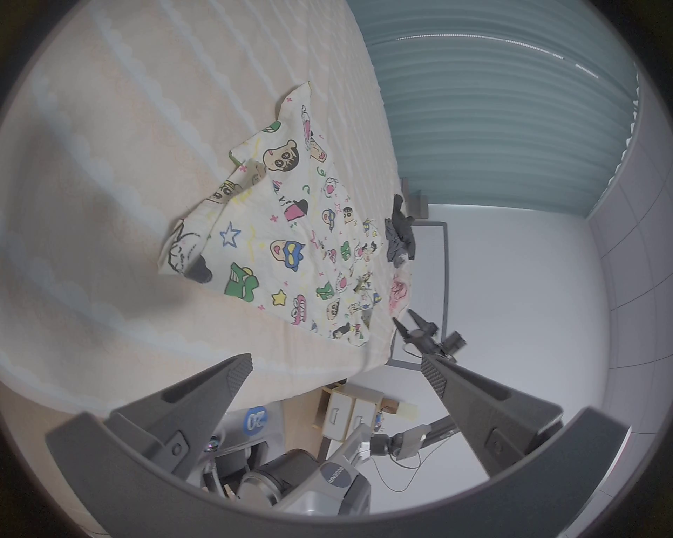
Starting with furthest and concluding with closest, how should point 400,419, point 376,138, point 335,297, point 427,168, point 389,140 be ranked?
point 427,168
point 400,419
point 389,140
point 376,138
point 335,297

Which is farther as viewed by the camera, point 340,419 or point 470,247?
point 470,247

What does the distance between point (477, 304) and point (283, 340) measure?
70.04 inches

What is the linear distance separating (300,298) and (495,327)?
6.016 feet

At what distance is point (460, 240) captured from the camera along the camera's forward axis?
1.645 m

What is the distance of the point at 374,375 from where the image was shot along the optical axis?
4.685 feet

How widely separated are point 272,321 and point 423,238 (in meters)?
1.868

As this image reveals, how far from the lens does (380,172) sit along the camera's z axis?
76.9cm

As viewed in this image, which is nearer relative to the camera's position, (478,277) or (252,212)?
(252,212)

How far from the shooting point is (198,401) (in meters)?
0.044

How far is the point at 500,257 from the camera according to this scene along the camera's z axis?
4.707ft

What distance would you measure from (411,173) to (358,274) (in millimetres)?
1676

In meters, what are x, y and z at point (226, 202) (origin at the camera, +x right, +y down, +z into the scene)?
(-0.102, -0.061, 0.147)

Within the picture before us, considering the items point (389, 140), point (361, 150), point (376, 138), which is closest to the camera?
point (361, 150)

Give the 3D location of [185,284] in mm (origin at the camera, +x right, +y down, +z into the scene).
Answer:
(-127, 13, 126)

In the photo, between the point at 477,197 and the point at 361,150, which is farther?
the point at 477,197

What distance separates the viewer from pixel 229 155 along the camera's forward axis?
151 millimetres

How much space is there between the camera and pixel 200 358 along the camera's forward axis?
0.447ft

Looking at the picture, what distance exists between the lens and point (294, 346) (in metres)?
0.273

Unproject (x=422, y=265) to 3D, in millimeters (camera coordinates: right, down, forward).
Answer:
(829, -29, 1657)

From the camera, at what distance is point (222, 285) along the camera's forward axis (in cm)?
14.0

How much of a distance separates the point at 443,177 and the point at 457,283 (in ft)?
3.490

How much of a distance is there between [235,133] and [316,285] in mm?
236
